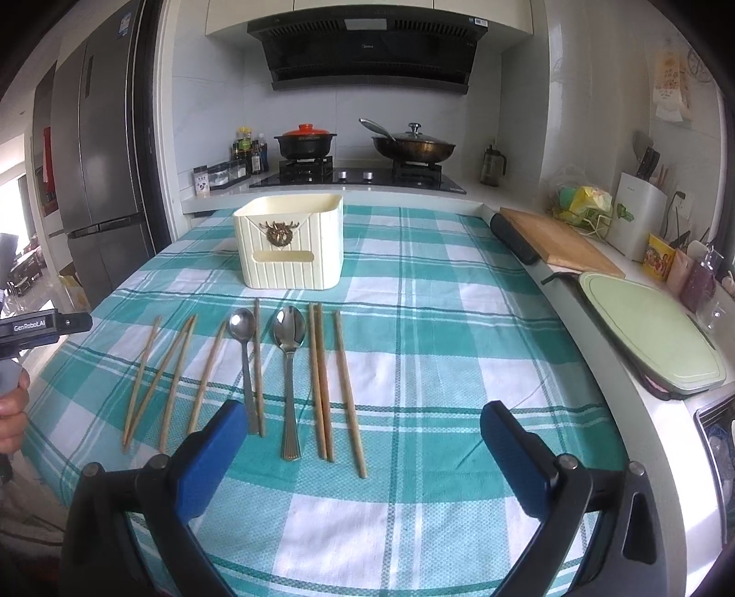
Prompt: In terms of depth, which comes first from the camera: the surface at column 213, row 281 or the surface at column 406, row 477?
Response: the surface at column 406, row 477

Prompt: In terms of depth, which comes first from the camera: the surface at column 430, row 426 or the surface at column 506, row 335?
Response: the surface at column 430, row 426

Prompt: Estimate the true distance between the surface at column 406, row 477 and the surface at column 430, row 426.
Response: approximately 58 millimeters

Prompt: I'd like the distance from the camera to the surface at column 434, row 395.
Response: approximately 282 millimeters

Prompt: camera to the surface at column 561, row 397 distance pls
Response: approximately 266 millimeters

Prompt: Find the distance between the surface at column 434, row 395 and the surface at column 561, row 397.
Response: approximately 163 millimeters

